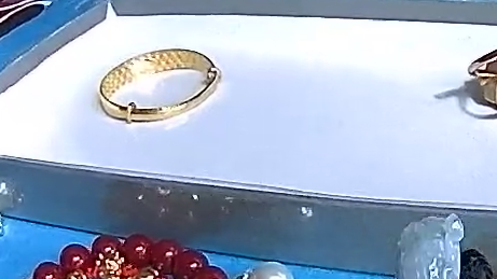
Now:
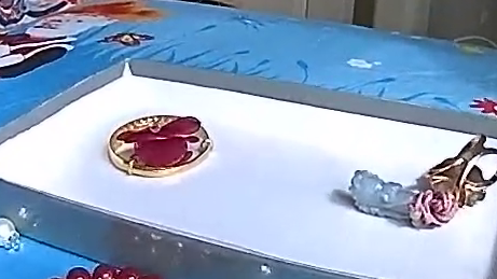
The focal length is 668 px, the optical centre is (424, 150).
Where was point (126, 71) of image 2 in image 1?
[110, 12]
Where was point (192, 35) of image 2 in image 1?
out of view
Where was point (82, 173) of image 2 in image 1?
[69, 131]
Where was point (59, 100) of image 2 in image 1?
[35, 54]
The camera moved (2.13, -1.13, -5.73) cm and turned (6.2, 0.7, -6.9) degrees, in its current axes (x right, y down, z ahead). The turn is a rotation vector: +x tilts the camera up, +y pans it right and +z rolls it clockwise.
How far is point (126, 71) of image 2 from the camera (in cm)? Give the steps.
Match in image 1: (110, 12)
Lens distortion: too large to triangulate
Estimated depth ≈ 43.3 cm
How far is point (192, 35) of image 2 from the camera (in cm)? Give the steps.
Match in image 1: out of view, so can't triangulate
Estimated depth ≈ 57.2 cm
